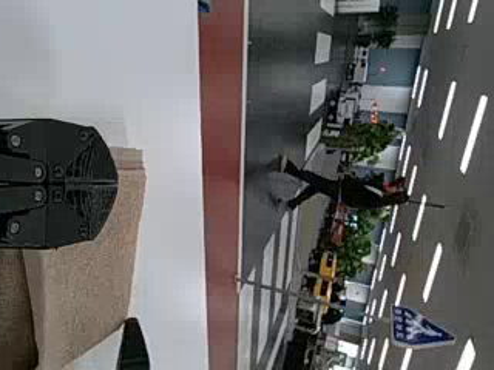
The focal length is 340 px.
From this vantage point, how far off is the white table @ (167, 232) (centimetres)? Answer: 47.4 centimetres
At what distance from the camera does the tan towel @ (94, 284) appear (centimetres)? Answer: 30.5 centimetres
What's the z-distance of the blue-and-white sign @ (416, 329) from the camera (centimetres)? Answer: 286.3 centimetres
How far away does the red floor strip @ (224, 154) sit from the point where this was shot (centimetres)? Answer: 286.3 centimetres
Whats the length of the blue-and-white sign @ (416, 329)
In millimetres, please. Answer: 515 millimetres
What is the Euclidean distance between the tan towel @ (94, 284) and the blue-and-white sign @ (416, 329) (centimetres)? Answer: 330.8 centimetres
